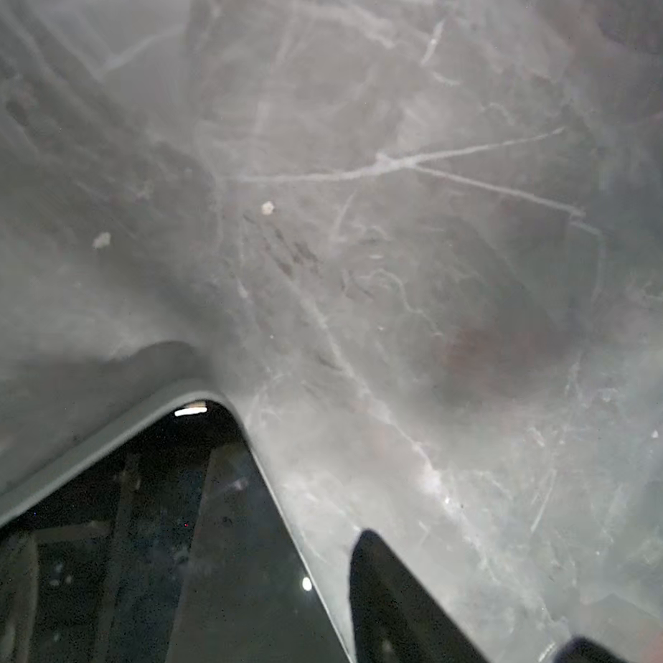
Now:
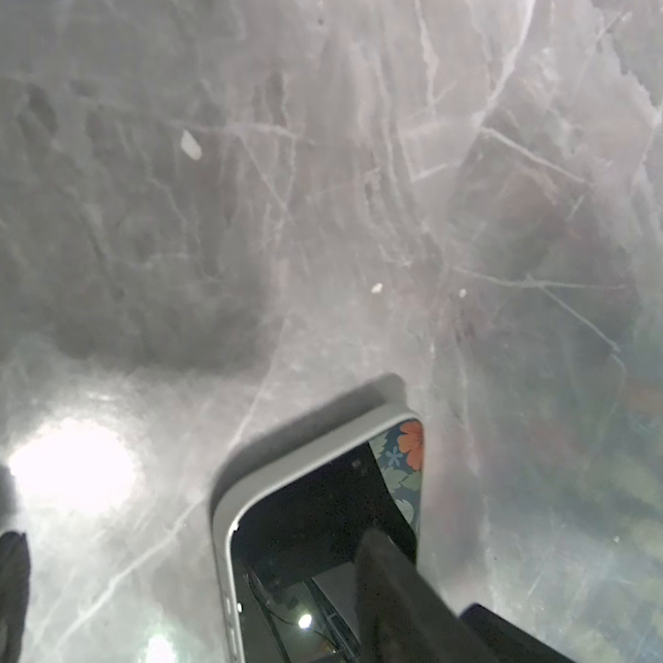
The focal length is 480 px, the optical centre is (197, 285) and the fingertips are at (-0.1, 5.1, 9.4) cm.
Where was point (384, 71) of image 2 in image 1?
out of view
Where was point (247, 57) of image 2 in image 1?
out of view
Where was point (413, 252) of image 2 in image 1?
[147, 175]
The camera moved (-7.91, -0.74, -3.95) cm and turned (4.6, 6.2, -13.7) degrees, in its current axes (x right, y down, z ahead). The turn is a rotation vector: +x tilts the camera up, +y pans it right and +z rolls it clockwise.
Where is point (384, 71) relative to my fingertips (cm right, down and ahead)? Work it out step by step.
In image 1: out of view, so can't triangulate
Estimated depth ≈ 11.7 cm
Right of the camera ≈ 4.6 cm
Down from the camera ≈ -4.9 cm
Offset = (right, down, depth) - fingertips = (4.6, -4.9, 11.7) - (-0.1, 5.1, 9.4) = (4.7, -10.0, 2.3) cm
Between the fingers? no
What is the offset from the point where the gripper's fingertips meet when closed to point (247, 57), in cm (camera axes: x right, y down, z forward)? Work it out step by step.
In image 1: out of view, so can't triangulate
Estimated depth ≈ 9.9 cm
Right of the camera ≈ 1.0 cm
Down from the camera ≈ -4.4 cm
Offset = (right, down, depth) - fingertips = (1.0, -4.4, 9.9) - (-0.1, 5.1, 9.4) = (1.1, -9.5, 0.5) cm
Between the fingers? no
